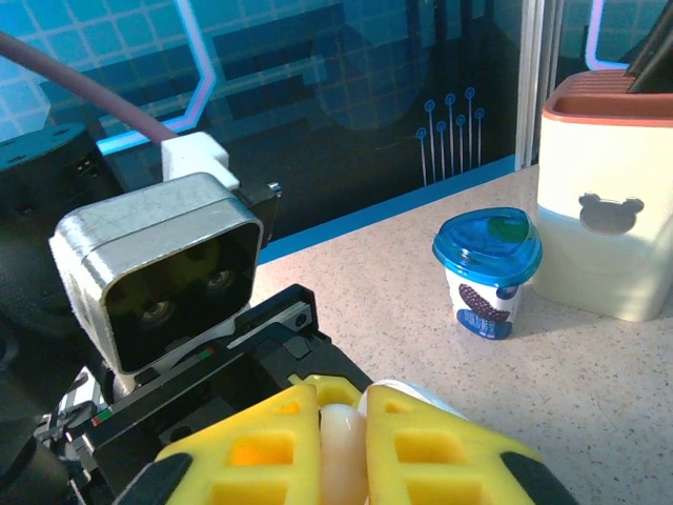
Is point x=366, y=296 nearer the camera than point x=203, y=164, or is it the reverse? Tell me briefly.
Of point x=366, y=296 and point x=203, y=164, the lower depth value goes to point x=203, y=164.
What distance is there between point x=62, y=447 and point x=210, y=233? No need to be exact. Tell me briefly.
Measured point to point, point x=62, y=447 and point x=210, y=233 are 42 cm apart.
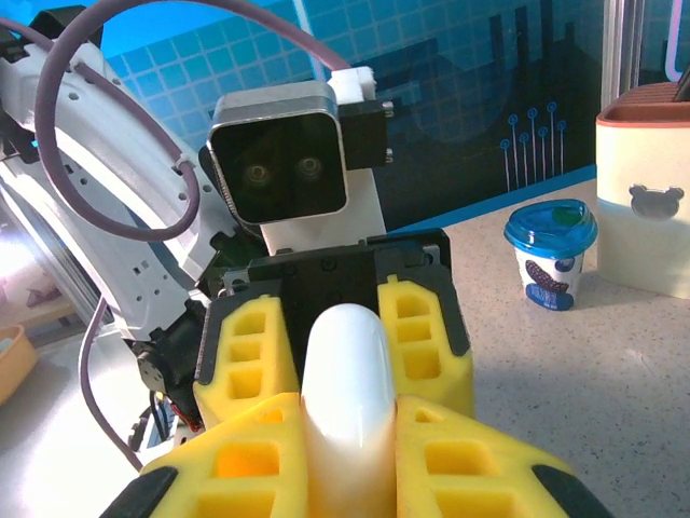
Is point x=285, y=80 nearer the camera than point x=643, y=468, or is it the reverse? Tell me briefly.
Of point x=285, y=80 and point x=643, y=468, the lower depth value goes to point x=643, y=468.
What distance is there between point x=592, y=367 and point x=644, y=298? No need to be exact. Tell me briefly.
Measured point to point, point x=592, y=367 and point x=644, y=298 are 13 cm apart.
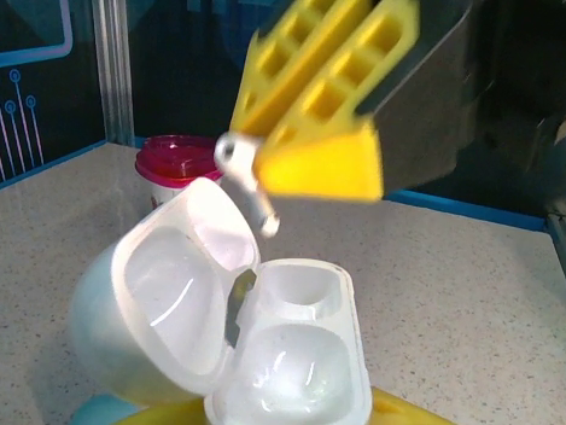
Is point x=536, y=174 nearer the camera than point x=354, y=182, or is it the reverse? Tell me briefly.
Of point x=536, y=174 and point x=354, y=182, the lower depth value goes to point x=354, y=182.
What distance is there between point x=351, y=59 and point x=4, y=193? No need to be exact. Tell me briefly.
Measured point to point, point x=351, y=59 and point x=4, y=193 are 61 cm apart.
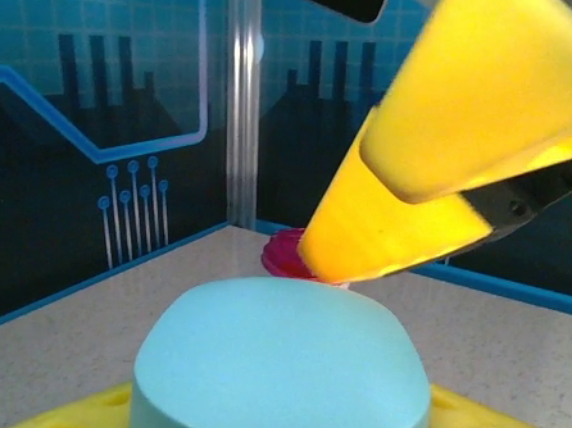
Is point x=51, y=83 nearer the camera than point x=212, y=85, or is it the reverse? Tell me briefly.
Of point x=51, y=83 and point x=212, y=85, the lower depth value goes to point x=51, y=83.
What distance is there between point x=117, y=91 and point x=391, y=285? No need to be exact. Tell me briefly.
Measured point to point, point x=117, y=91 and point x=391, y=285 are 44 cm apart.
